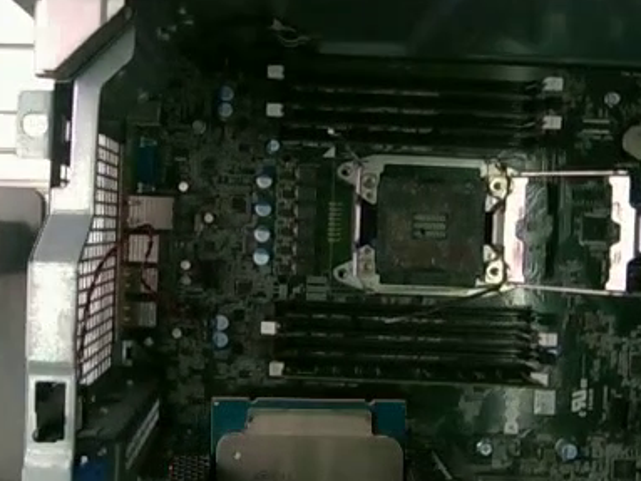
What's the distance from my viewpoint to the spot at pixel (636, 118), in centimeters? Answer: 37.9 centimeters
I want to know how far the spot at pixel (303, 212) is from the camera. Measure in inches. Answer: 14.2 inches
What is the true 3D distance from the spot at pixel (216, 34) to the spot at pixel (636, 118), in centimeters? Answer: 23.5 centimeters
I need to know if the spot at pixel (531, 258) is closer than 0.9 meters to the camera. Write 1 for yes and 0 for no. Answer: 1
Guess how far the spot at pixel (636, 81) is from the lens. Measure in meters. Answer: 0.379 meters
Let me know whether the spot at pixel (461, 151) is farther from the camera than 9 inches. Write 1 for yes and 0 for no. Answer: 1
